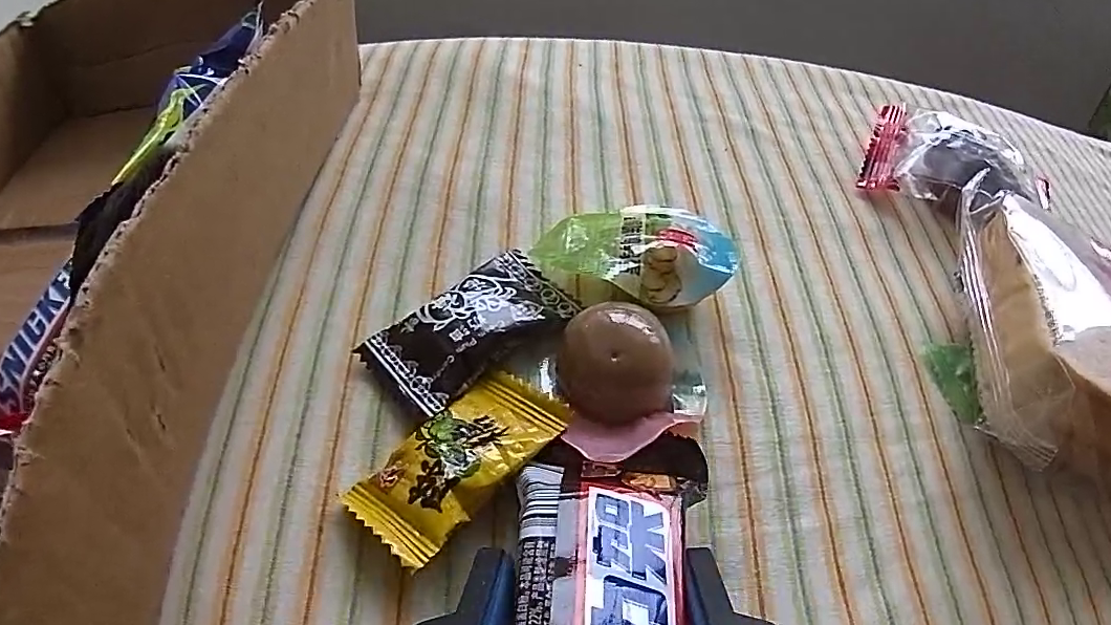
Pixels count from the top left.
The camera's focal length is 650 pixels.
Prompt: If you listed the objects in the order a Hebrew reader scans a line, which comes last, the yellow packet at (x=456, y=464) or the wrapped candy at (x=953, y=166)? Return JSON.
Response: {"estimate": "the yellow packet"}

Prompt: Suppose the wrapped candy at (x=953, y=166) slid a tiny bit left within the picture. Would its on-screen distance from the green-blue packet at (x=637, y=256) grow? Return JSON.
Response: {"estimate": "no"}

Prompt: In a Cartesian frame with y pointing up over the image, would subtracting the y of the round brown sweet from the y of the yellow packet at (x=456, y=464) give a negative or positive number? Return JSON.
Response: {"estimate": "negative"}

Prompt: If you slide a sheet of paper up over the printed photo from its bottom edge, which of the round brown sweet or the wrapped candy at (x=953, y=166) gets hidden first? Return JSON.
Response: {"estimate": "the round brown sweet"}

